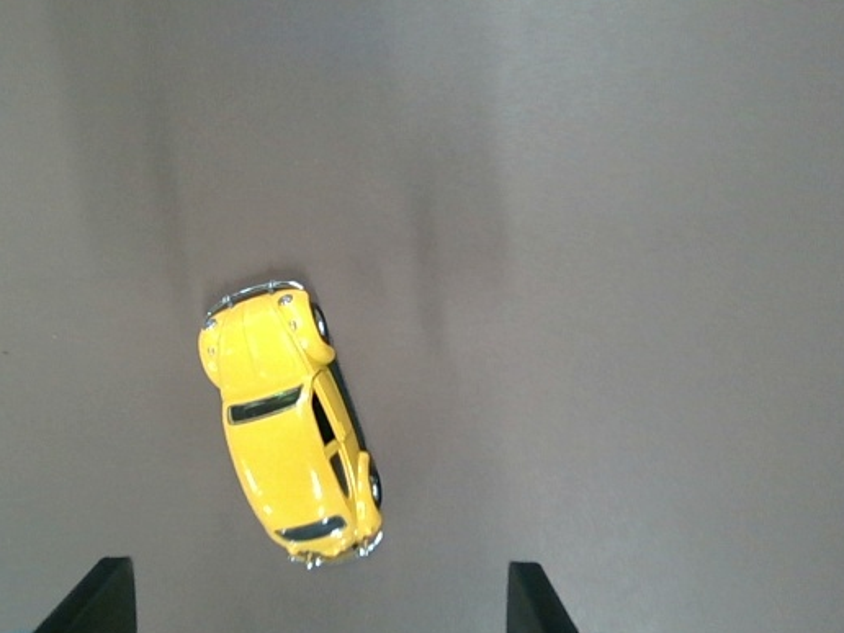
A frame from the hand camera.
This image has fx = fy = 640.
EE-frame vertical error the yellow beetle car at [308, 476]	up 0.6 centimetres
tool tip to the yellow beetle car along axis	6.1 centimetres
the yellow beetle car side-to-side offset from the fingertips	left 1.0 centimetres
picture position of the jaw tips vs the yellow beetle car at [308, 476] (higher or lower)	lower
